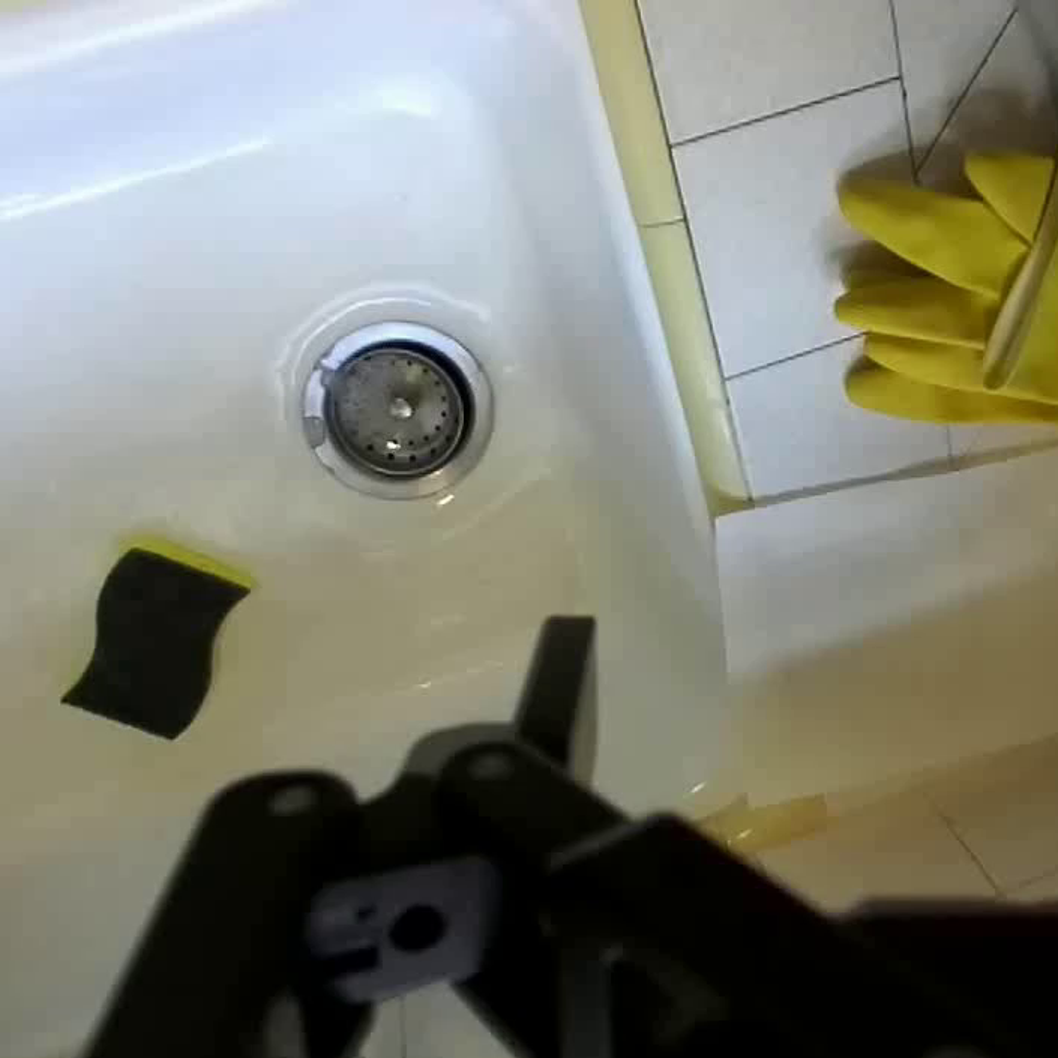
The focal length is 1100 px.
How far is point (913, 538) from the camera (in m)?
0.590
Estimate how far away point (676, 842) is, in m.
0.095
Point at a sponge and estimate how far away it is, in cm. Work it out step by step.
Pixel: (173, 590)
Endpoints: (125, 723), (191, 550)
Size in pixels = √((191 − 125)² + (723 − 550)²) = 185 px
Physical size ≈ 11.6 cm
Depth = focal length × physical size / size in pixels = 1100 × 11.6 / 185 = 69.0 cm
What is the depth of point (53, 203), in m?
0.567
